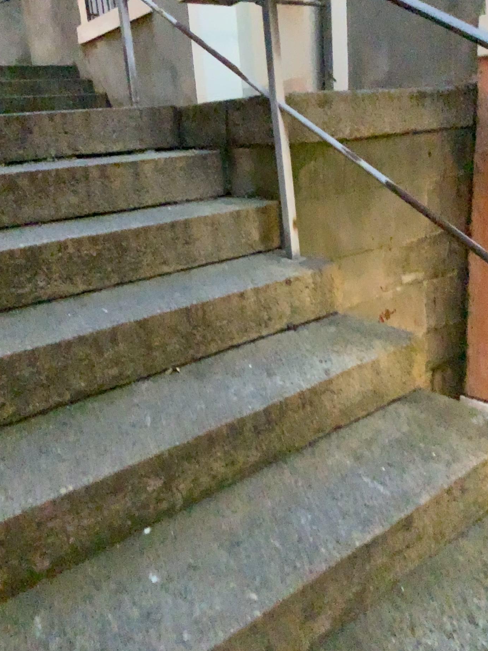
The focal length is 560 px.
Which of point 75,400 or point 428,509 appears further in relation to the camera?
point 75,400

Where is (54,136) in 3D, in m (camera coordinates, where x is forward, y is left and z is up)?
(2.07, 0.70, 0.70)

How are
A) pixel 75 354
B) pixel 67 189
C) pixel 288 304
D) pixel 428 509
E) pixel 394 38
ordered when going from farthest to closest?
pixel 394 38 > pixel 67 189 > pixel 288 304 > pixel 75 354 > pixel 428 509

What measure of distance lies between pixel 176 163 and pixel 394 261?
3.27 ft

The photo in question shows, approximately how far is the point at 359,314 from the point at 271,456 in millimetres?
1120

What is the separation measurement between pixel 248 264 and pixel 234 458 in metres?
0.79

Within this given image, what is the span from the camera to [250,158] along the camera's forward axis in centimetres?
206

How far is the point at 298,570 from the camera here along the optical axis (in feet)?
3.39

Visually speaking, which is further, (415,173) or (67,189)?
(415,173)

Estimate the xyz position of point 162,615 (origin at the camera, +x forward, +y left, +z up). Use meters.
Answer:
(0.95, 0.14, -0.49)

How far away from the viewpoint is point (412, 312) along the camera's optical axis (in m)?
2.52

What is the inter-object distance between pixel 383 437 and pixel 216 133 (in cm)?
136

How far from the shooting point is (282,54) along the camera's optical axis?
11.6ft

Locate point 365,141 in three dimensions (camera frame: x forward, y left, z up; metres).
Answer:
(2.15, -0.46, 0.70)

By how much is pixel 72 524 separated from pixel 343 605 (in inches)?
21.3

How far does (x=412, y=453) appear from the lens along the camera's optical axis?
1.36 metres

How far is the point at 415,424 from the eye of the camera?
1.49m

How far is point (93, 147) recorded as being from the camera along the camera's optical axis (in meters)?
2.16

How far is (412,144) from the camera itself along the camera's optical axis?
2284 millimetres

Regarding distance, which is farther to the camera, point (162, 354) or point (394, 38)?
point (394, 38)

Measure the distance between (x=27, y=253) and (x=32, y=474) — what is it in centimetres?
66

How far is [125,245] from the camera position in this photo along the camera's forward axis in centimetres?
165

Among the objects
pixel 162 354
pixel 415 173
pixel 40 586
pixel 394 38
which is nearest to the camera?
pixel 40 586
